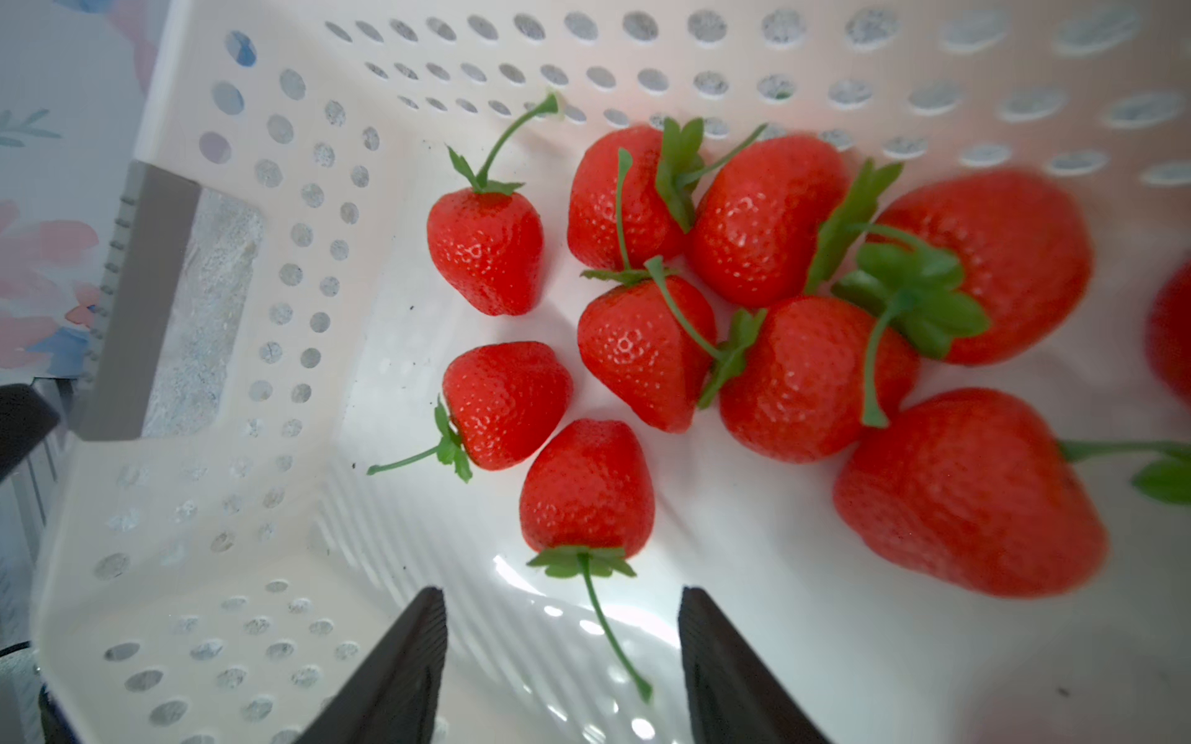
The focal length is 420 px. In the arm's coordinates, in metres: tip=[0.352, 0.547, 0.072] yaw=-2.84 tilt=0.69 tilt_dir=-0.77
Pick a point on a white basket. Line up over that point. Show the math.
White basket: at (193, 515)
Spot straight below the gripper: (600, 579)
Offset right in the picture ≈ -0.151 m
Offset up in the picture ≈ 0.008 m
Picture right, in the arm's axes = (cos(yaw), sin(yaw)) = (cos(-2.84), sin(-2.84)) = (-0.955, -0.297)
Picture up, in the arm's axes = (-sin(yaw), cos(yaw)) = (0.297, -0.955)
Move = offset right × picture right + offset up × picture up = -0.151 × (-0.955, -0.297) + 0.008 × (0.297, -0.955) = (0.147, 0.037) m
Goal = tip + move = (0.352, 0.547) + (0.147, 0.037) = (0.499, 0.584) m
Length of the move = √(0.147² + 0.037²) = 0.152 m
Lined up before the move (within 0.02 m)? 0.152 ≥ 0.02, so no
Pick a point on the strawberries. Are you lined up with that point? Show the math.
Strawberries: at (644, 348)
Spot straight below the gripper: (600, 579)
Offset right in the picture ≈ 0.015 m
Offset up in the picture ≈ 0.058 m
Picture right, in the arm's axes = (cos(yaw), sin(yaw)) = (cos(-2.84), sin(-2.84)) = (-0.955, -0.297)
Picture up, in the arm's axes = (-sin(yaw), cos(yaw)) = (0.297, -0.955)
Move = offset right × picture right + offset up × picture up = 0.015 × (-0.955, -0.297) + 0.058 × (0.297, -0.955) = (0.003, -0.060) m
Goal = tip + move = (0.352, 0.547) + (0.003, -0.060) = (0.355, 0.487) m
Length of the move = √(0.003² + (-0.060)²) = 0.060 m
Lined up (within 0.02 m)? 0.060 ≥ 0.02, so no
